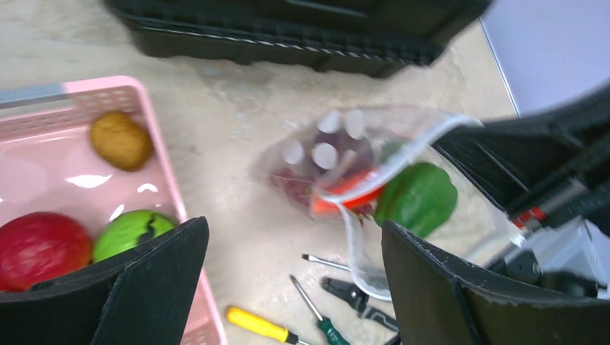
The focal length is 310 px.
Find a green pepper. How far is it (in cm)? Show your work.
Pixel: (418, 198)
Opposite edges: (384, 189), (454, 208)
Size in pixels = √((454 - 384)² + (208 - 189)²) = 73 px
Actual size ≈ 8.2 cm
Depth = focal length × actual size / size in pixels = 310 × 8.2 / 73 = 34.8 cm
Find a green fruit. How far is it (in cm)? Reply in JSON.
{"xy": [138, 226], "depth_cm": 29.7}
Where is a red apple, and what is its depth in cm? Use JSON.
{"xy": [45, 240], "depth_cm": 27.4}
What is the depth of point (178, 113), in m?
0.40
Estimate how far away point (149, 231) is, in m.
0.30
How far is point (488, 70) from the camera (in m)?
0.64
